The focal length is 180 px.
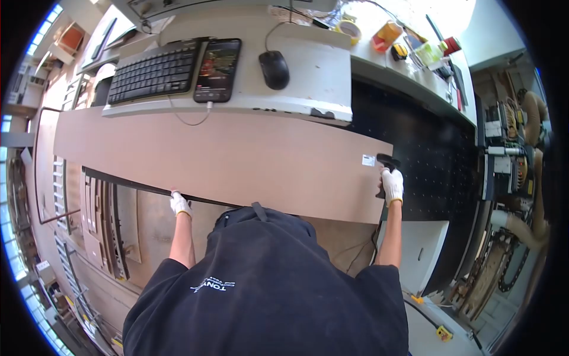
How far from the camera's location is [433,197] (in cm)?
71.6

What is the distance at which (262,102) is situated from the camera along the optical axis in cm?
33.1

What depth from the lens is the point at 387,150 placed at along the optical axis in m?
0.66

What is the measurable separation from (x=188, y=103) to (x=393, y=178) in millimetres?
588

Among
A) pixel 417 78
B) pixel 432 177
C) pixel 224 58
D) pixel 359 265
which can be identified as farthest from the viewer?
pixel 359 265

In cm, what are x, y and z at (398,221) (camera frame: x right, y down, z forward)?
(35.7, 13.0, 44.4)

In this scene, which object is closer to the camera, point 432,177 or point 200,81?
point 200,81

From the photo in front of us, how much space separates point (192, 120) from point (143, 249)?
2004 mm

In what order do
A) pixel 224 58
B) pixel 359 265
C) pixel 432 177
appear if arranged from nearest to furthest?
1. pixel 224 58
2. pixel 432 177
3. pixel 359 265

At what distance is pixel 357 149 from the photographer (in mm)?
667

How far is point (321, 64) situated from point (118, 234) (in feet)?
6.61

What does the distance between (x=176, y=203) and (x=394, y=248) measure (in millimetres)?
737

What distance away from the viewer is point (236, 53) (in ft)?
1.02

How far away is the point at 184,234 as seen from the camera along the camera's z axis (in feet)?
1.66

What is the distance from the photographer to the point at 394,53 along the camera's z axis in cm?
45.9

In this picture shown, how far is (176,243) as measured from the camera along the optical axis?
18.29 inches

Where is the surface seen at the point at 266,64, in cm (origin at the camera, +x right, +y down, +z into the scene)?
(-2.1, -22.1, 30.8)

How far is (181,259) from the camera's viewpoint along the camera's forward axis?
413 mm

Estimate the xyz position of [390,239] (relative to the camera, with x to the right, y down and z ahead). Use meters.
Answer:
(0.332, 0.180, 0.438)

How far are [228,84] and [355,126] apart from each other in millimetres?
542

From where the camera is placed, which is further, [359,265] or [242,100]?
[359,265]

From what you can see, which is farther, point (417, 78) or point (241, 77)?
point (417, 78)

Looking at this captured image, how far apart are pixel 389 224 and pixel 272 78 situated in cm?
50.0
